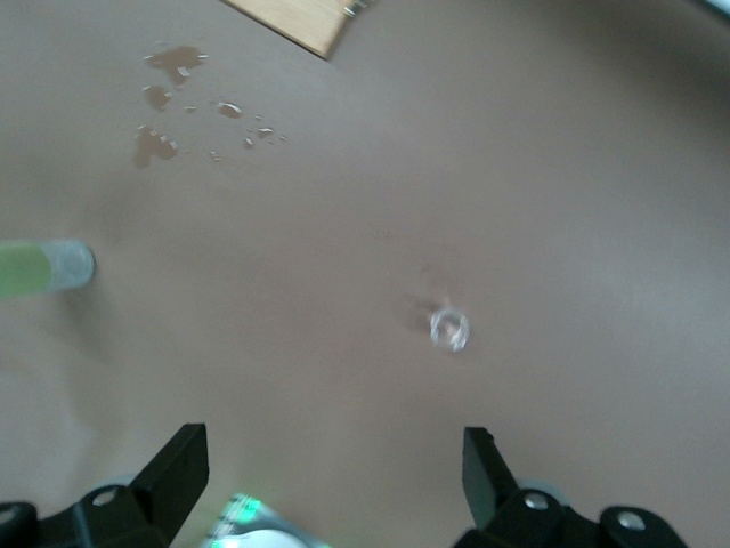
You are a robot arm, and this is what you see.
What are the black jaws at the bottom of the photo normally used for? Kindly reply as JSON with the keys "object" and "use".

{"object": "gripper jaws", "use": "grasping and holding items"}

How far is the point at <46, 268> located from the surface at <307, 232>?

roughly 35.1 cm

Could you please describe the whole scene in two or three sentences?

The view looks down on a plain greyish-brown surface with a small clear, shiny round object near the middle and a scatter of liquid drops at the upper left. A rounded green and pale blue object reaches in from the left edge, and the corner of a light wooden piece with some metal on it shows at the top. Two black gripper fingers come in from the bottom, with a greenish, shiny item partly visible between them.

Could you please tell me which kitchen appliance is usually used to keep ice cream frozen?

A freezer

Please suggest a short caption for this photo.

Gripper above a surface with spilled drops

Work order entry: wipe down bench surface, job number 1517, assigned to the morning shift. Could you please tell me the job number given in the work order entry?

The job number is 1517.

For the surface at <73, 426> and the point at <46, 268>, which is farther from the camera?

the surface at <73, 426>

